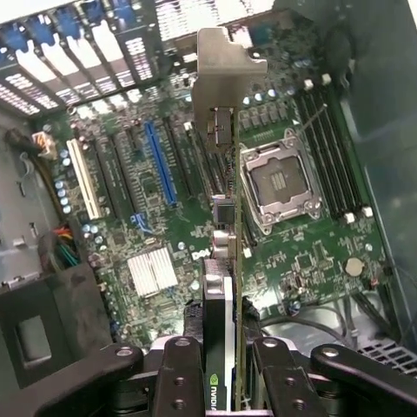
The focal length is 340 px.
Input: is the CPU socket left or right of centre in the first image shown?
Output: right
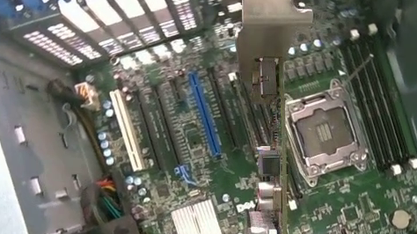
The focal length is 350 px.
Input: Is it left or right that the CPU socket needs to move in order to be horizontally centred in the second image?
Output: left
